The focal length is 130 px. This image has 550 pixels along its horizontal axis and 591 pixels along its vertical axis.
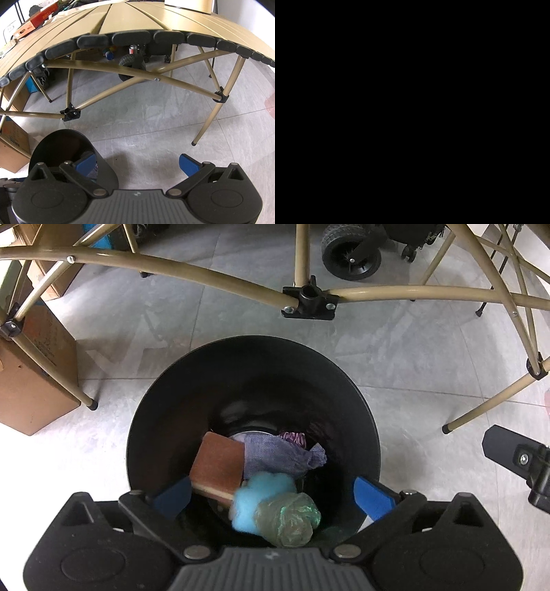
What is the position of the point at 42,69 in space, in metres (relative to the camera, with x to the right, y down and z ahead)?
(-0.589, -0.334, 0.567)

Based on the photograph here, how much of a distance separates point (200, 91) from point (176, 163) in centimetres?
34.9

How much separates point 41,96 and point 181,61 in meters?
1.036

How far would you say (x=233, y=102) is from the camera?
2.204 feet

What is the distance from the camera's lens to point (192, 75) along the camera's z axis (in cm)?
81.3

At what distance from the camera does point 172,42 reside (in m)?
0.086

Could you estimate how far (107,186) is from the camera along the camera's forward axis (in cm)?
29.4

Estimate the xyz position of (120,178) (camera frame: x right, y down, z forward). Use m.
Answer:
(-0.072, 0.221, 0.484)

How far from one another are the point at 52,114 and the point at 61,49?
0.766 ft

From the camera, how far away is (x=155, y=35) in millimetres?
81

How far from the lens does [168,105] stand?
0.670 meters

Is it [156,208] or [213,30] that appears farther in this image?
[213,30]

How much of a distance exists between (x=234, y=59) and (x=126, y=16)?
1561mm

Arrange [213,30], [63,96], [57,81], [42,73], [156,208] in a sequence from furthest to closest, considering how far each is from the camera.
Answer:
[57,81] → [63,96] → [42,73] → [213,30] → [156,208]

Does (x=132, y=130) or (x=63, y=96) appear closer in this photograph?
(x=132, y=130)

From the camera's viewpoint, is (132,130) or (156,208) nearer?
(156,208)

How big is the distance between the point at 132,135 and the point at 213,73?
0.425 m

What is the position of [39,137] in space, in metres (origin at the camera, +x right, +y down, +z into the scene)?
(-0.594, 0.078, 0.597)

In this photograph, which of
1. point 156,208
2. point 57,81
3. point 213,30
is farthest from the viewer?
point 57,81

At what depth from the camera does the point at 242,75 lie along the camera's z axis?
0.849 m

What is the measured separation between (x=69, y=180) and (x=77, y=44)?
99 mm

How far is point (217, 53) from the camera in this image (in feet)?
0.605

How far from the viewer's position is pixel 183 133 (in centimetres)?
58.0
